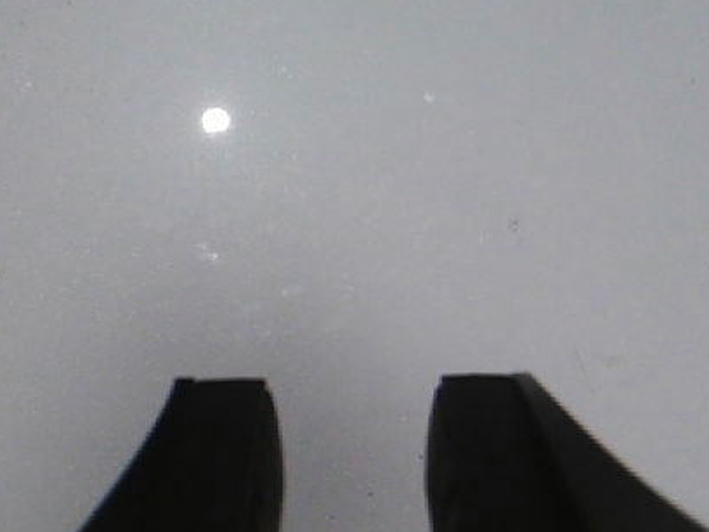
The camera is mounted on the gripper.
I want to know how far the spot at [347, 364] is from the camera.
It's 314 mm away.

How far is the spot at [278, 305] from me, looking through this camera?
About 322 mm.

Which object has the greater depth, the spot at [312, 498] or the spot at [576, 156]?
The spot at [576, 156] is further away.

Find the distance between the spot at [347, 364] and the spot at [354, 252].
About 45 mm apart.

